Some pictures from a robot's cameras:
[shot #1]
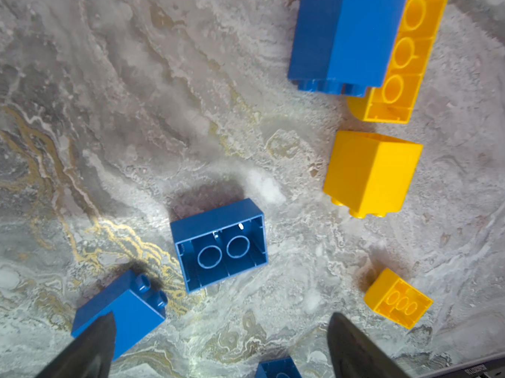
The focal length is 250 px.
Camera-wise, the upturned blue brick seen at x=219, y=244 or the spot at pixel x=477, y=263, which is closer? Checking the upturned blue brick seen at x=219, y=244 against the spot at pixel x=477, y=263, the one with less depth is the upturned blue brick seen at x=219, y=244.
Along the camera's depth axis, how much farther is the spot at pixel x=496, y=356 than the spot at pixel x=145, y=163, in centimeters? From the camera, the spot at pixel x=496, y=356 is more distant than the spot at pixel x=145, y=163 by 31 cm.
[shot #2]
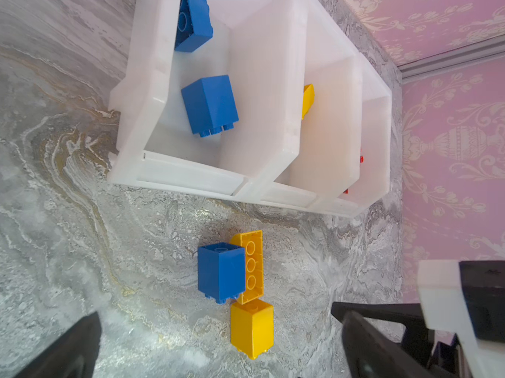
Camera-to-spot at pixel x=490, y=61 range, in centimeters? The spot at pixel x=490, y=61 is at a depth of 67 cm.
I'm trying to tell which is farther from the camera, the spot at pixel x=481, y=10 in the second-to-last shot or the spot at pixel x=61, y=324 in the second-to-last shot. Between the spot at pixel x=481, y=10 in the second-to-last shot and the spot at pixel x=61, y=324 in the second-to-last shot, the more distant from the lens is the spot at pixel x=481, y=10 in the second-to-last shot.
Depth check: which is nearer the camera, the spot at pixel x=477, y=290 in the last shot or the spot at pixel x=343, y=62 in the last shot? Of the spot at pixel x=477, y=290 in the last shot and the spot at pixel x=343, y=62 in the last shot, nearest the camera position is the spot at pixel x=477, y=290 in the last shot.
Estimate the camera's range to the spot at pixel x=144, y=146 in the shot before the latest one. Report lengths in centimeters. In camera coordinates, the spot at pixel x=144, y=146 in the shot before the latest one has a depth of 12 cm.
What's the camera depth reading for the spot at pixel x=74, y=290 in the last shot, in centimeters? Measured from the camera, the spot at pixel x=74, y=290 in the last shot is 16 cm away.
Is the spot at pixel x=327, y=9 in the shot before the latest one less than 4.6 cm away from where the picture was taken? No
